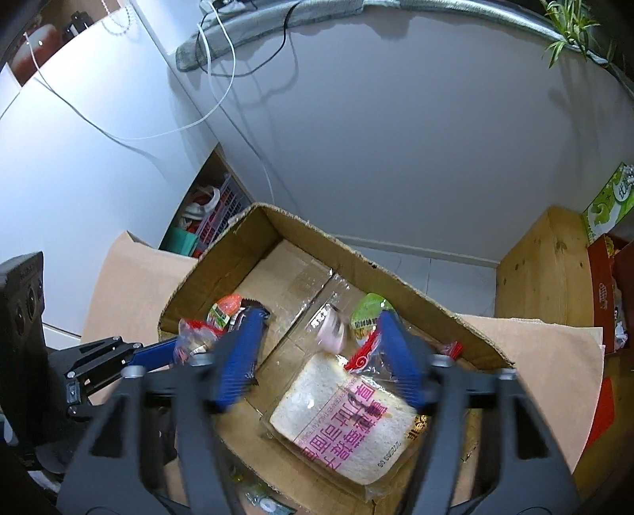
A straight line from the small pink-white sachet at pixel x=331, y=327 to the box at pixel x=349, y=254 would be 70 millimeters long.
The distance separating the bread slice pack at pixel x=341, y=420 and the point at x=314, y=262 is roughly 146 millimeters.
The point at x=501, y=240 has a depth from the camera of 653 millimeters.
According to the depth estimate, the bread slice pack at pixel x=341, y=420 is 143 millimeters from the camera.
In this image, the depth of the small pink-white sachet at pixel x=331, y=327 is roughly 204 millimeters.
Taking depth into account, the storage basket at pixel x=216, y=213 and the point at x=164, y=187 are 243 millimeters apart.
